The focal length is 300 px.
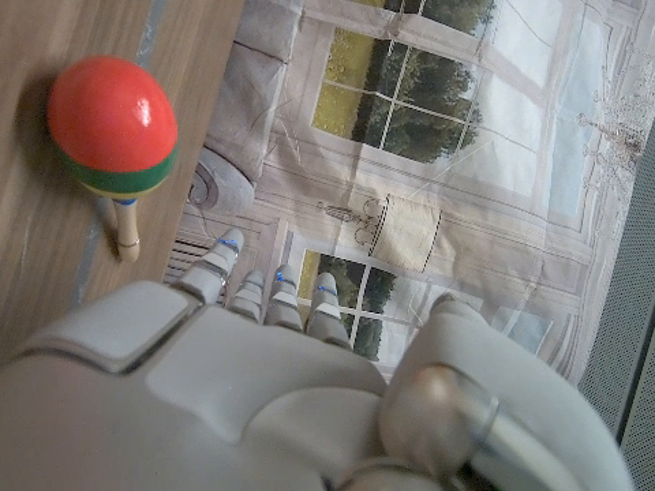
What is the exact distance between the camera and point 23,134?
4.96 inches

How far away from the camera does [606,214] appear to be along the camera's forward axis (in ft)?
2.151

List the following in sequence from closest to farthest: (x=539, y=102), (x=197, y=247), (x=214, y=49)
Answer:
(x=214, y=49), (x=197, y=247), (x=539, y=102)

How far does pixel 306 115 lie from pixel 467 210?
0.321 meters

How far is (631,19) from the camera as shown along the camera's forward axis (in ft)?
2.198

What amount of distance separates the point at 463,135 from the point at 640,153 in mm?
457

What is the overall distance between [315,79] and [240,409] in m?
0.534

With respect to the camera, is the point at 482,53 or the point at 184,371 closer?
the point at 184,371

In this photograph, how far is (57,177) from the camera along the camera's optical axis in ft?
0.511

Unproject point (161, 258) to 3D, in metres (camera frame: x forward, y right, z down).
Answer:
(0.405, -0.232, 0.017)

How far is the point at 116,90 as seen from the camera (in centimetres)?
12.4

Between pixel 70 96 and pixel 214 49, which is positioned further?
pixel 214 49

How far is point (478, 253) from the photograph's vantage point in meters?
0.577

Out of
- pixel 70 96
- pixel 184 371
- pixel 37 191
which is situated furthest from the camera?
pixel 37 191

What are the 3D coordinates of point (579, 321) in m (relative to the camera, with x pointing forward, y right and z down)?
(0.634, 0.490, 0.139)

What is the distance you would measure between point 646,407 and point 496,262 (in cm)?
103.7

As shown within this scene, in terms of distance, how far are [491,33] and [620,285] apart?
1152 millimetres

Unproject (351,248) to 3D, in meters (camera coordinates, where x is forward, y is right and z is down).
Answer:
(0.559, 0.041, 0.006)

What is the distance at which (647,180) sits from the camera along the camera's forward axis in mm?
1212

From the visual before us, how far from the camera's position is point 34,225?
5.82 inches

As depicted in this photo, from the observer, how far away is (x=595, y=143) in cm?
63.6

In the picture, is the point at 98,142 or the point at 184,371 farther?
the point at 98,142

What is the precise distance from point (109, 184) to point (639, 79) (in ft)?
3.136
